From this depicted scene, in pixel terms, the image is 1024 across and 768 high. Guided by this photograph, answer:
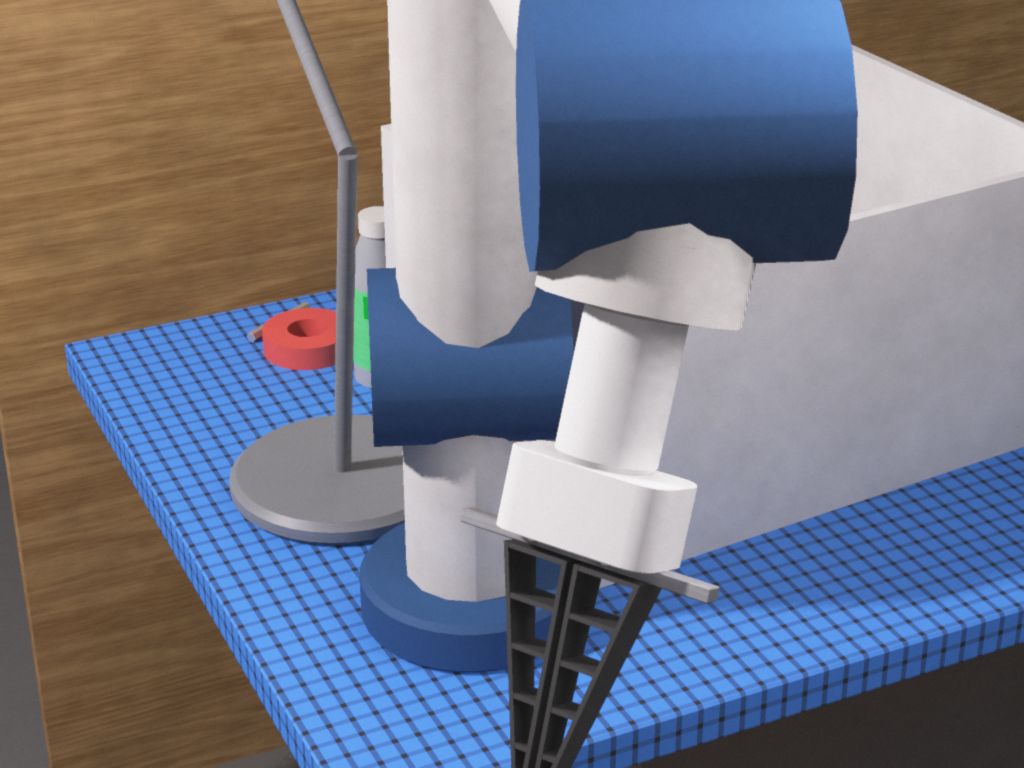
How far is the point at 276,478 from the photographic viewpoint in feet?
4.556

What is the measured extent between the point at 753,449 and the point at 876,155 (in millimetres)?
359

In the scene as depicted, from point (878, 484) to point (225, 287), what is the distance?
2.696ft

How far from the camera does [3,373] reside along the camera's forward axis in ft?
6.324

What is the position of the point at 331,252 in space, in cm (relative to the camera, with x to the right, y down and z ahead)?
(-18.3, -13.3, 202.6)

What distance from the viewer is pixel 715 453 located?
130.3cm

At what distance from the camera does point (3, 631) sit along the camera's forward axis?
2.480 metres

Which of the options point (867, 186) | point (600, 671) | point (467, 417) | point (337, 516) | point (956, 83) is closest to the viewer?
point (600, 671)

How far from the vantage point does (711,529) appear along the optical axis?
133.1 centimetres

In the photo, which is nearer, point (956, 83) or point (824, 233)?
point (824, 233)

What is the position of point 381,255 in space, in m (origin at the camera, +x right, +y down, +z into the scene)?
(-0.097, -0.096, 1.492)

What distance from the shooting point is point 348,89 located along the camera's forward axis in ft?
6.413

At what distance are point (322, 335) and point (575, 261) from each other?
84.4 cm

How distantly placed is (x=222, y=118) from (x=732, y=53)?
1.246 metres

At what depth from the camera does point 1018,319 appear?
1.398 meters

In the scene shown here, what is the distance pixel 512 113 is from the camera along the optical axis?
3.471 ft

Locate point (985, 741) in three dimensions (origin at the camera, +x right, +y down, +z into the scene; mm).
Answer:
(542, 409, 2287)

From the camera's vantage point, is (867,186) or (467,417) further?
(867,186)

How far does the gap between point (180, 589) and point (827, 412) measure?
98.8 cm

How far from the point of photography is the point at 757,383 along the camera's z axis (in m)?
1.295

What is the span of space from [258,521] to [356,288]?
231 mm

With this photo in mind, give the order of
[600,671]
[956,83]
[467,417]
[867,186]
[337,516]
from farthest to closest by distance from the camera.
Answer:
[956,83] → [867,186] → [337,516] → [467,417] → [600,671]

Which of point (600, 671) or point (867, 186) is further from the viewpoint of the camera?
point (867, 186)
